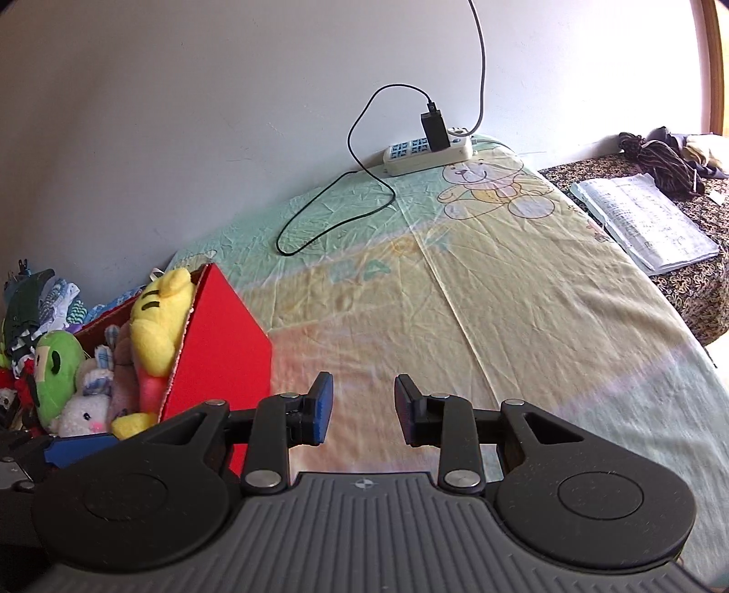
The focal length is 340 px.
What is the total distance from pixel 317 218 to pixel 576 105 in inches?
25.71

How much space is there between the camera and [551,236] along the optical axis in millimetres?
360

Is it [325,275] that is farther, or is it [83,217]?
[83,217]

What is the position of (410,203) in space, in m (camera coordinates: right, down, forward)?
(0.067, -0.144, 0.514)

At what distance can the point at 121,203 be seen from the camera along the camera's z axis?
0.634 m

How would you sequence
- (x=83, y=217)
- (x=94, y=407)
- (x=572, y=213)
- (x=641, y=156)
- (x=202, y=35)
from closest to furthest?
1. (x=94, y=407)
2. (x=572, y=213)
3. (x=202, y=35)
4. (x=641, y=156)
5. (x=83, y=217)

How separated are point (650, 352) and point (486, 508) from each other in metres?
0.283

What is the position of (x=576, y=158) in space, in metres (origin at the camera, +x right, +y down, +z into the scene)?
(0.519, -0.343, 0.678)

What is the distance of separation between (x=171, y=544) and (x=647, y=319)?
35.6cm

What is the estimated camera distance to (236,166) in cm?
63.6

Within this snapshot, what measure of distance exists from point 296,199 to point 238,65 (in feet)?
1.008

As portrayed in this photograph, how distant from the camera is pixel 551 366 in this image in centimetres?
25.1

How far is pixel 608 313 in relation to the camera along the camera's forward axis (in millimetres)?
261

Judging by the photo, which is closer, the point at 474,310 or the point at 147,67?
the point at 474,310

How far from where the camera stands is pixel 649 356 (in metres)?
0.215

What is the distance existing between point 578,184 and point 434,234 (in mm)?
412

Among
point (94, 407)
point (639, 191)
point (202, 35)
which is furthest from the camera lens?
point (639, 191)

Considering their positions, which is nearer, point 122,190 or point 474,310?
point 474,310

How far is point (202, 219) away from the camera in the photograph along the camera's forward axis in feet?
2.298

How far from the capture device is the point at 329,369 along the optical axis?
12.99 inches

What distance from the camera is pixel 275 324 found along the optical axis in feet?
1.333

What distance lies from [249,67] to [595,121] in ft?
2.586

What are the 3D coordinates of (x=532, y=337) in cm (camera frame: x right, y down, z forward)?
(14.8, 3.7, 27.8)
